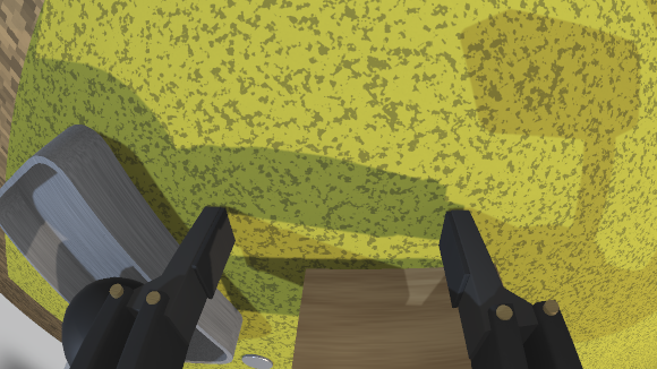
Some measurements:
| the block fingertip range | 1.6 inches |
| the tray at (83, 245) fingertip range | 5.5 inches |
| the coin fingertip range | 5.5 inches |
